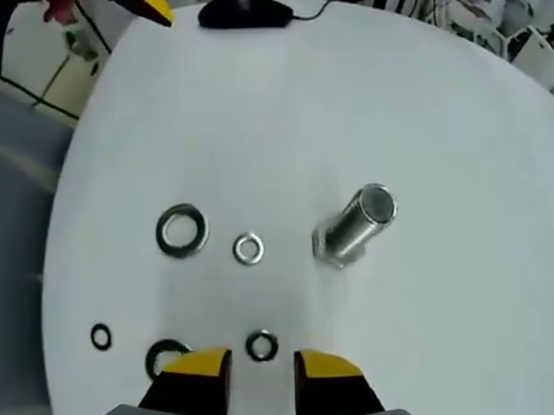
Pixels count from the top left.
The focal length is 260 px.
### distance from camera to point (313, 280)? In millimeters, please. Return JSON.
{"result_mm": 149}

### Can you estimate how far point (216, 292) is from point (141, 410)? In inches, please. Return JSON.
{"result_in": 3.7}

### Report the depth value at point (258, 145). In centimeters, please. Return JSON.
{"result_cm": 18.4}

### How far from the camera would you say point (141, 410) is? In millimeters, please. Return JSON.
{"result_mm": 49}

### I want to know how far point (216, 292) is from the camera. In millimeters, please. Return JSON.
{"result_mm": 143}

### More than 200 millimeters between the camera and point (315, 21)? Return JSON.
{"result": true}

